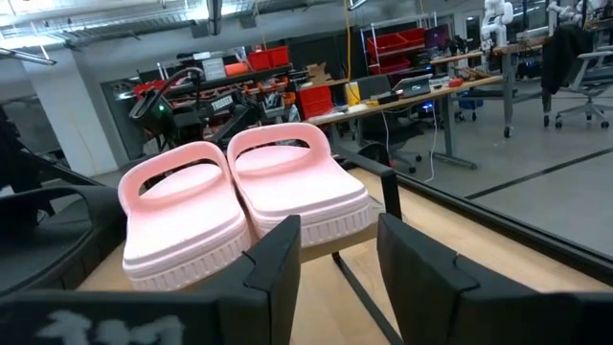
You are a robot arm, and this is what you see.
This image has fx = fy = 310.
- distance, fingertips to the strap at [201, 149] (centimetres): 23.8
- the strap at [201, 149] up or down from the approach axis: down
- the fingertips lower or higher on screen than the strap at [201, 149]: lower
